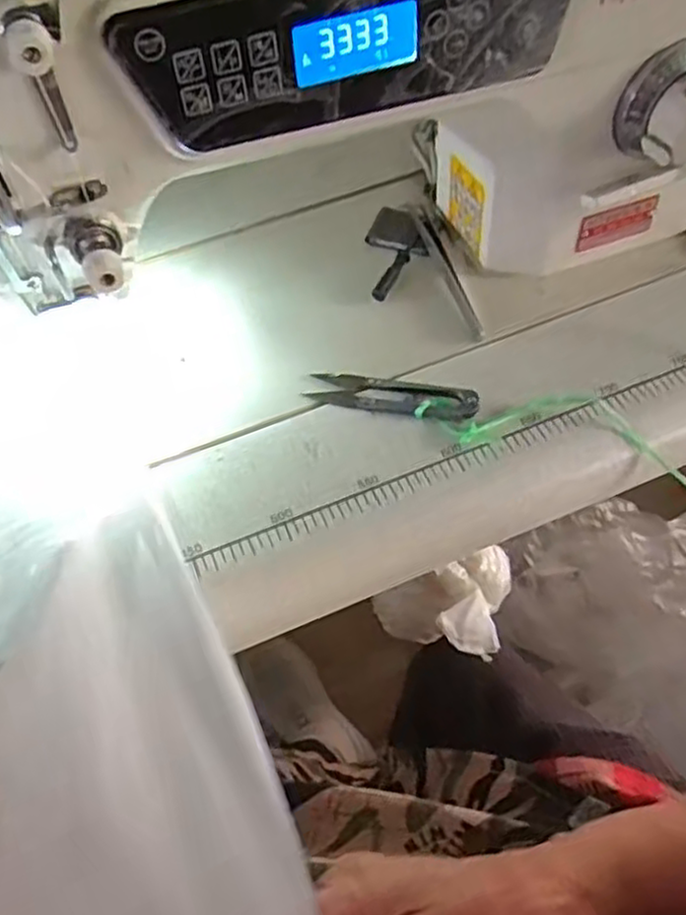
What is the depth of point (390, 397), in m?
0.421
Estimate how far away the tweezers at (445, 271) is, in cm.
48.0
